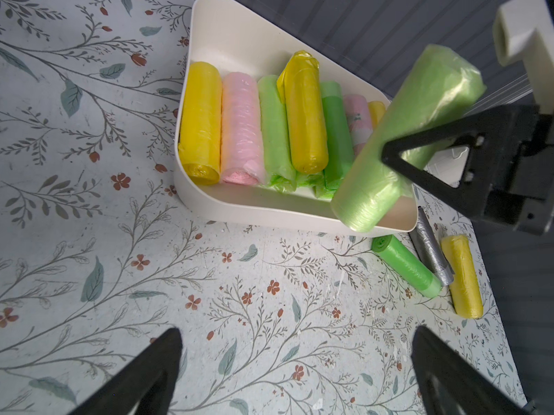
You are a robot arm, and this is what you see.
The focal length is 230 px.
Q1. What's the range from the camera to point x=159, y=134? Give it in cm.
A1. Around 27.9 centimetres

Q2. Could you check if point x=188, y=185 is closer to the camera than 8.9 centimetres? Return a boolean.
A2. False

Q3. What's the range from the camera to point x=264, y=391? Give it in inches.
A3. Around 9.9 inches

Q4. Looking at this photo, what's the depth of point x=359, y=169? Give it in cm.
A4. Around 19.9 centimetres

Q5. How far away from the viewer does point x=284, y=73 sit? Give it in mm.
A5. Around 311 millimetres

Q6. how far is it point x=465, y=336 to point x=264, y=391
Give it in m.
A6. Around 0.457 metres

